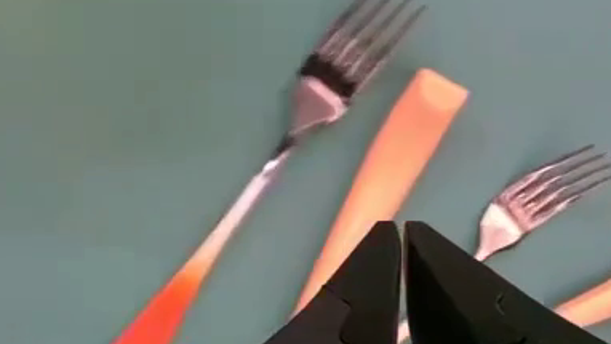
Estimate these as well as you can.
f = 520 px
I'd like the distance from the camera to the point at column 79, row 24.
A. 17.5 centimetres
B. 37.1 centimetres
A. 17.5 centimetres
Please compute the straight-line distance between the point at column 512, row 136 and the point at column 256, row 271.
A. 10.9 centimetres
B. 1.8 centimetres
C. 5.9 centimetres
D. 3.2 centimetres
A. 10.9 centimetres
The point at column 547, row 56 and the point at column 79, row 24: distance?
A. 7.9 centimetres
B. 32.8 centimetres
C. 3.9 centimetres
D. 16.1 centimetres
D. 16.1 centimetres
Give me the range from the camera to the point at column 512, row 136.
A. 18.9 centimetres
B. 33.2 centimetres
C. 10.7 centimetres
A. 18.9 centimetres
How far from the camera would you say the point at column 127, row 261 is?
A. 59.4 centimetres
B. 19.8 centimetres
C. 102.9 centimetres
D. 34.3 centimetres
B. 19.8 centimetres
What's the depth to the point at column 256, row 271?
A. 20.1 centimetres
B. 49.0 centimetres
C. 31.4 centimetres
A. 20.1 centimetres
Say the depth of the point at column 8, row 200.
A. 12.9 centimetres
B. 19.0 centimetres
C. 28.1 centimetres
B. 19.0 centimetres
